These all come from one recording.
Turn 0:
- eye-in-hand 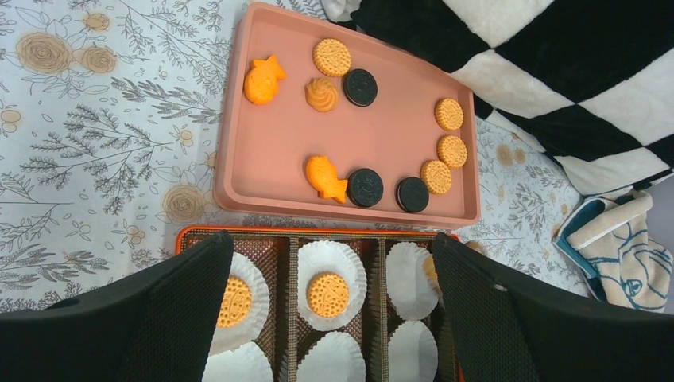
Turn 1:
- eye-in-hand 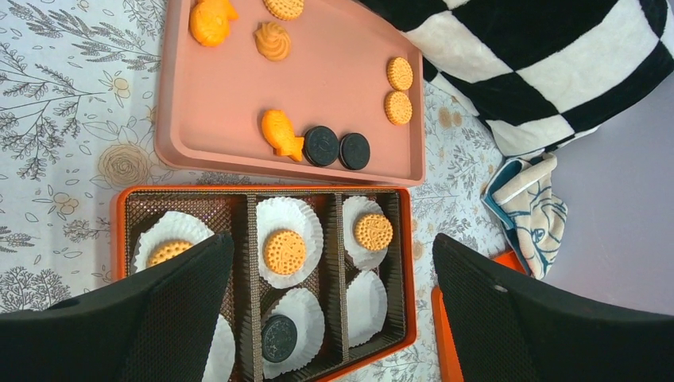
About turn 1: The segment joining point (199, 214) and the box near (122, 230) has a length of 0.078 metres.
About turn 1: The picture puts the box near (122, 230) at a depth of 0.250 metres.
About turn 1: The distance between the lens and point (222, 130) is 0.335 metres.
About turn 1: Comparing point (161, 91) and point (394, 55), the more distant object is point (394, 55).
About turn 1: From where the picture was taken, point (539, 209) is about 0.706 metres away.
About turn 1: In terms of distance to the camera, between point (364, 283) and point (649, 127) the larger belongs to point (649, 127).
